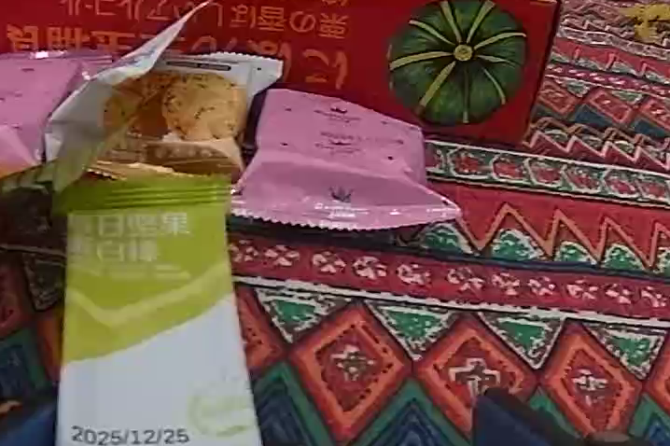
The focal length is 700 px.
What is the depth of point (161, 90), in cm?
24.9
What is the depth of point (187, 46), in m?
0.281
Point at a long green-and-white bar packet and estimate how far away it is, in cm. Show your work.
Position in the image: (156, 354)
Edge pixels: (60, 379), (249, 379)
Span in pixels = 249 - 60 = 189 px
Actual span ≈ 3.8 cm
Depth = focal length × actual span / span in pixels = 700 × 3.8 / 189 = 14.1 cm
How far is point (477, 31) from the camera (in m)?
0.264
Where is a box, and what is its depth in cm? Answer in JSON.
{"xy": [137, 18], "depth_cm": 27.5}
